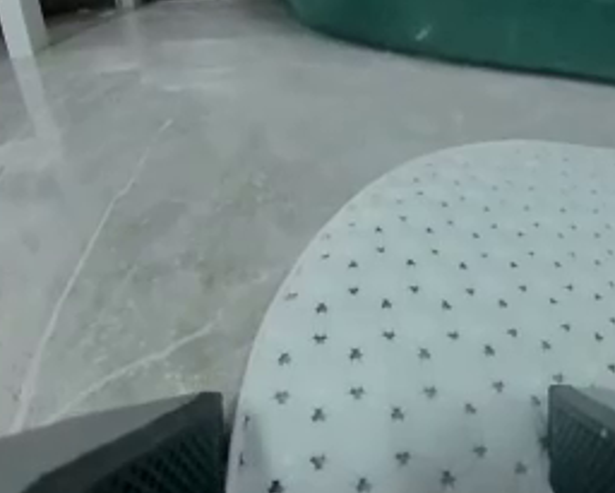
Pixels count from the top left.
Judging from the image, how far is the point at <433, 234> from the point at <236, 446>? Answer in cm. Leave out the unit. 12
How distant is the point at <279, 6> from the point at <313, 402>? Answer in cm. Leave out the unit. 74
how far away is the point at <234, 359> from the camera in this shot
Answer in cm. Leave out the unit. 12
